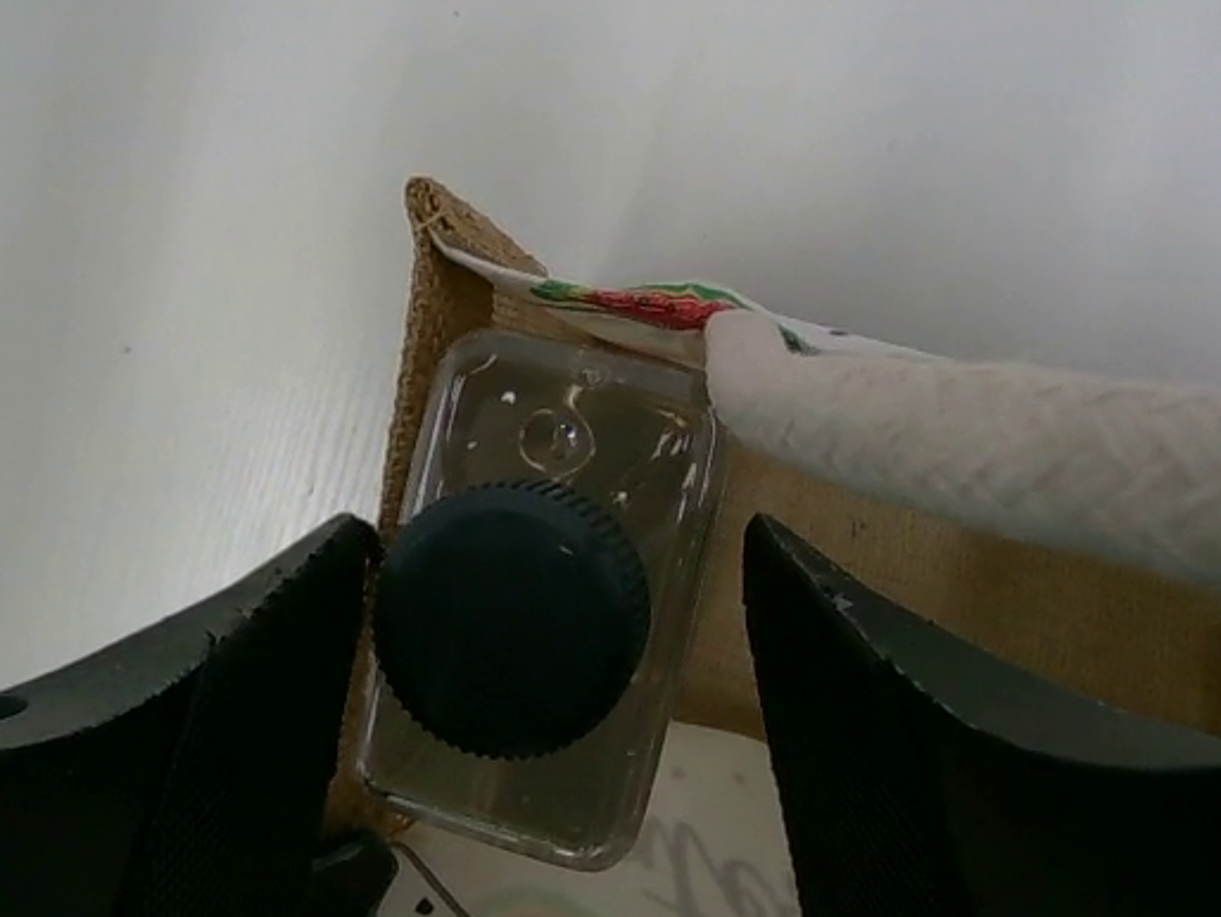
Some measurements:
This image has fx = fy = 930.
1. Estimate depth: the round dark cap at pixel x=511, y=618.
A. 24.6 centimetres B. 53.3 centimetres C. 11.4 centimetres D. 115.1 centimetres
C
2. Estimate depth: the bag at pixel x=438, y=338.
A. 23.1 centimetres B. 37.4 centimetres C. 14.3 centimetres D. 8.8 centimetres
C
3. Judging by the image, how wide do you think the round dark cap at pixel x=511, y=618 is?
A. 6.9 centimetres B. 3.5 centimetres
B
